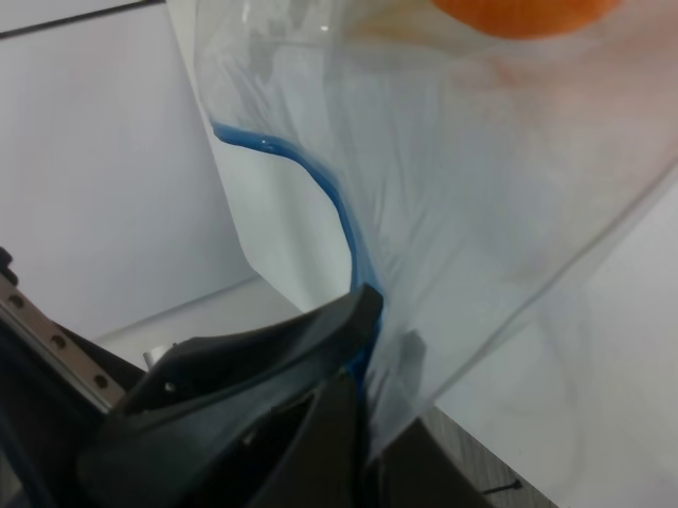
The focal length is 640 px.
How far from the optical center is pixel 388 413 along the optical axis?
0.325ft

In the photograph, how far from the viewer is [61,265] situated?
0.777 meters

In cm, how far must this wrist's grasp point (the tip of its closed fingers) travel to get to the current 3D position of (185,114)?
68.5

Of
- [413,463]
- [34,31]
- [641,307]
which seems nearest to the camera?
[413,463]

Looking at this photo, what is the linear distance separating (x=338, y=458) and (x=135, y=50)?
695 mm

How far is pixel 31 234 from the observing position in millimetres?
744

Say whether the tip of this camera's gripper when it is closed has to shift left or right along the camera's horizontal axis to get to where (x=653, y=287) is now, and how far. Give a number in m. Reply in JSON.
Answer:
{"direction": "right", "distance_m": 0.099}

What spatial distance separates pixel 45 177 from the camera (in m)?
0.720

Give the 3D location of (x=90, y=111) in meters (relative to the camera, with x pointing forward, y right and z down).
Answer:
(0.707, -0.270, -0.161)

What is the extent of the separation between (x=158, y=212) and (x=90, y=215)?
0.255ft

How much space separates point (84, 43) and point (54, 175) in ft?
0.489

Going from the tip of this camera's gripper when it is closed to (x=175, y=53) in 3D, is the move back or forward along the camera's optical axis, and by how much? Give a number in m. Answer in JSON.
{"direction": "forward", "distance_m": 0.595}

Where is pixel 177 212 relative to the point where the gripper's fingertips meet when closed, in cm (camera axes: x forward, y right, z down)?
(68.3, -20.5, -8.9)

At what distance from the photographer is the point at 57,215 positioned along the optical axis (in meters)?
0.745

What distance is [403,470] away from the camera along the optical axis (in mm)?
85

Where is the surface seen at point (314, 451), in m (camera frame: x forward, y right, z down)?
(0.089, -0.003, 0.027)

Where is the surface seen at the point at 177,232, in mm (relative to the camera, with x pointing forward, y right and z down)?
(817, -203, -33)

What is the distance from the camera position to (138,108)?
2.379 ft

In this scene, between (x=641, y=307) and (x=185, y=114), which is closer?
(x=641, y=307)

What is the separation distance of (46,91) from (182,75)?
14.4 centimetres

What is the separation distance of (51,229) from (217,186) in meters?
0.199

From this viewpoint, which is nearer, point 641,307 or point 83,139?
point 641,307

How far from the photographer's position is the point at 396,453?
89 millimetres

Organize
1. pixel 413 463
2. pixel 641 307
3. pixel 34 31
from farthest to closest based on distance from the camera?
pixel 34 31
pixel 641 307
pixel 413 463

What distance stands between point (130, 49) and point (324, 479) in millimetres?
698

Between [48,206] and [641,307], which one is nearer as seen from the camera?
[641,307]

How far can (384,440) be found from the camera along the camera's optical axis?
0.092 meters
